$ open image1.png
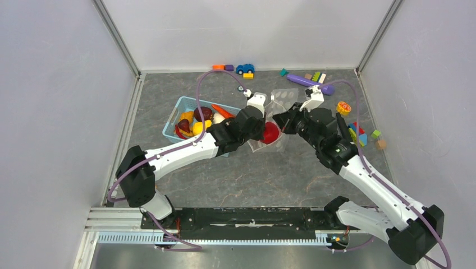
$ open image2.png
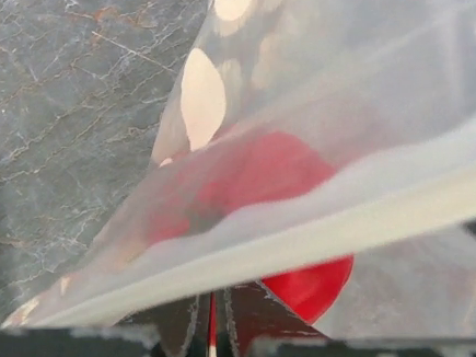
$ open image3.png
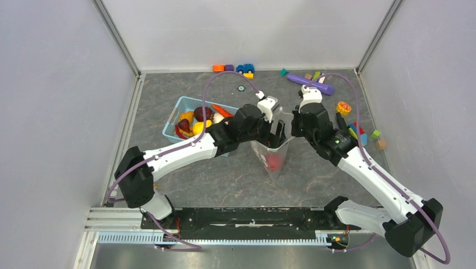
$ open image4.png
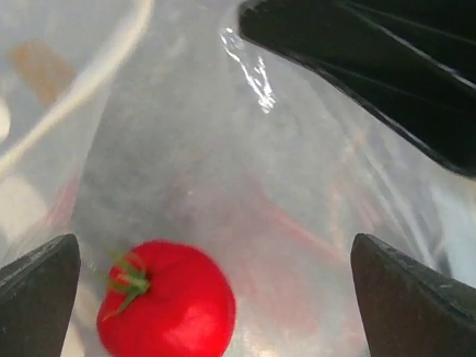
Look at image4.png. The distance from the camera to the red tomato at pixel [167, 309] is 9.9 inches.
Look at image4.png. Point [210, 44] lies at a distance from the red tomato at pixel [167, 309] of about 8.6 inches.
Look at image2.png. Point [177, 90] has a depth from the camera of 13.0 inches.
